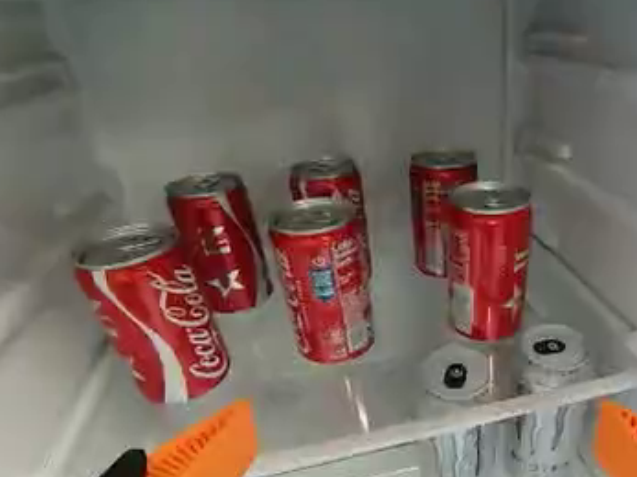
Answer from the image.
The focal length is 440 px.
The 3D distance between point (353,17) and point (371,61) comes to 36 millimetres.
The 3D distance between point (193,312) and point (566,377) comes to 256 millimetres.
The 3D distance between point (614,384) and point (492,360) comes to 87 millimetres.
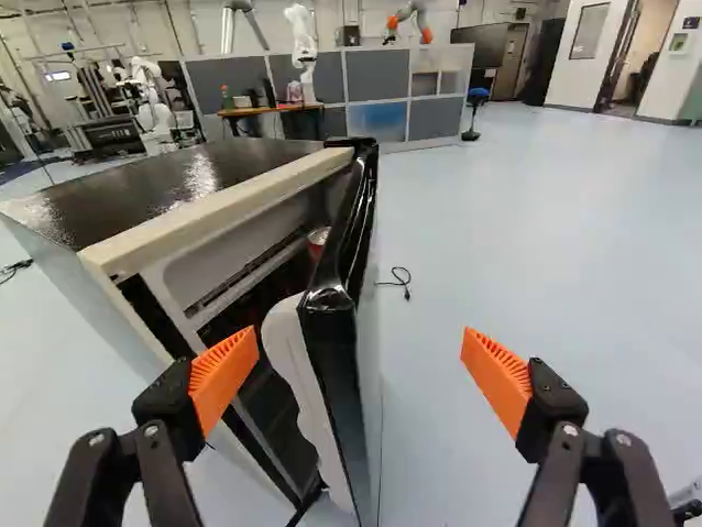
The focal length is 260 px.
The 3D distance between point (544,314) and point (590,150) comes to 3779 millimetres.
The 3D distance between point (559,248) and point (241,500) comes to 2010 millimetres.
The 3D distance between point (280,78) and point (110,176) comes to 3185 millimetres.
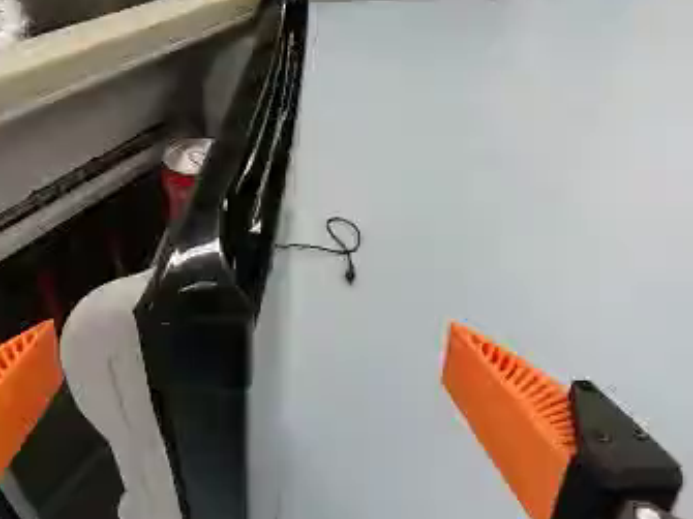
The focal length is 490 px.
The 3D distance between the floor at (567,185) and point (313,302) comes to 1113 millimetres.
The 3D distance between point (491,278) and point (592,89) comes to 1677 millimetres.
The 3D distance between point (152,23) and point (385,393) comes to 899 millimetres.
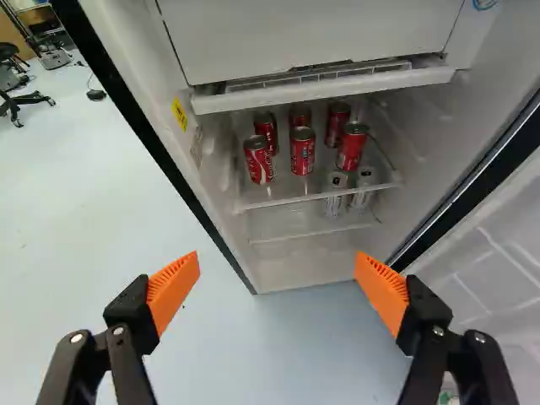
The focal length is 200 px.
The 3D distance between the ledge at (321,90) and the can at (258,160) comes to 210 millimetres.
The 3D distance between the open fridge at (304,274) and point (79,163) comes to 1583 millimetres.
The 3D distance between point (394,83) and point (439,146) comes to 171 millimetres.
